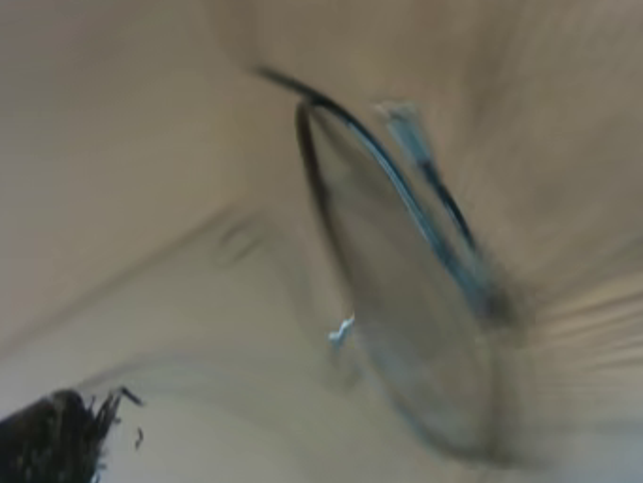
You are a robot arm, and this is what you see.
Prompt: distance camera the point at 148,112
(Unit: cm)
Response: Approx. 66.4 centimetres

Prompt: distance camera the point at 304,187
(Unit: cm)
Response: Approx. 60.4 centimetres

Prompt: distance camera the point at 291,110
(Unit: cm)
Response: Approx. 48.9 centimetres

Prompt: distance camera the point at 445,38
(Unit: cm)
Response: Approx. 24.8 centimetres

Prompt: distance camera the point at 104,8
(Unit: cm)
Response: Approx. 49.7 centimetres

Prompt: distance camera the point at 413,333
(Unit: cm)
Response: Approx. 58.4 centimetres

